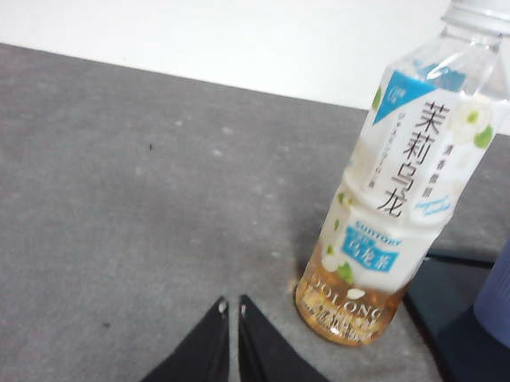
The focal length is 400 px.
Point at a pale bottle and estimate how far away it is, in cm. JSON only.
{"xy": [386, 195], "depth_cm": 21.0}
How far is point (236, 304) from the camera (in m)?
0.282
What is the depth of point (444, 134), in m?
0.187
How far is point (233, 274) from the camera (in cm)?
30.7
